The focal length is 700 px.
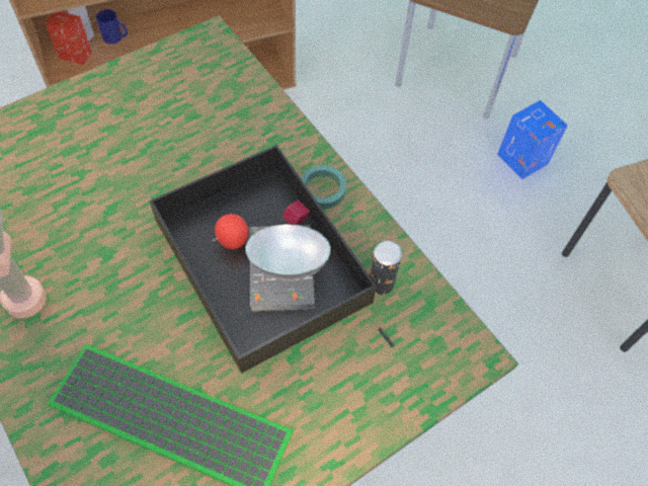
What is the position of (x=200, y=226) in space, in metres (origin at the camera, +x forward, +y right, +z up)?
(1.504, -0.263, 0.036)

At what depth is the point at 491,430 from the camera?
85.05 inches

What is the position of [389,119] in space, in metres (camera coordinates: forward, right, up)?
(2.791, 0.259, 0.488)

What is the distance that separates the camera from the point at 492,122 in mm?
2804

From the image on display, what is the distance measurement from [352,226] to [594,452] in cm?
118.7

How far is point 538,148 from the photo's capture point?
2.502 m

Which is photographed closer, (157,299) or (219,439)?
(219,439)

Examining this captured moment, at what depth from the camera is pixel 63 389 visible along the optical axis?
1295 mm

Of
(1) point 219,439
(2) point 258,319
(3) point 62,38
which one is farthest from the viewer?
(3) point 62,38

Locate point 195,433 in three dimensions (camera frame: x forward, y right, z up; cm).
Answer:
(126.1, -23.0, -34.2)

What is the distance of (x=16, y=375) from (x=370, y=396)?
2.186ft

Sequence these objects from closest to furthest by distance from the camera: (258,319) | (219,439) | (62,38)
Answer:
(219,439) < (258,319) < (62,38)

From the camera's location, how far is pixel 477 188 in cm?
263.2

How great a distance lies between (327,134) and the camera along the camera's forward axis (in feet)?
9.000

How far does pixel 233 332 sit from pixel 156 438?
246 mm

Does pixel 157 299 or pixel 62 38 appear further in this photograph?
pixel 62 38

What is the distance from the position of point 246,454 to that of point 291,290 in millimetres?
330

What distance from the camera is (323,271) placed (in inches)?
57.34

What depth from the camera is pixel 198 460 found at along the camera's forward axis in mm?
1238

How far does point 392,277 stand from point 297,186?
1.003ft

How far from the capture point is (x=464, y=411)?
218.9 centimetres

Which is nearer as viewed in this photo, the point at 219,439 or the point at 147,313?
the point at 219,439

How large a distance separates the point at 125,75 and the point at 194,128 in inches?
9.69
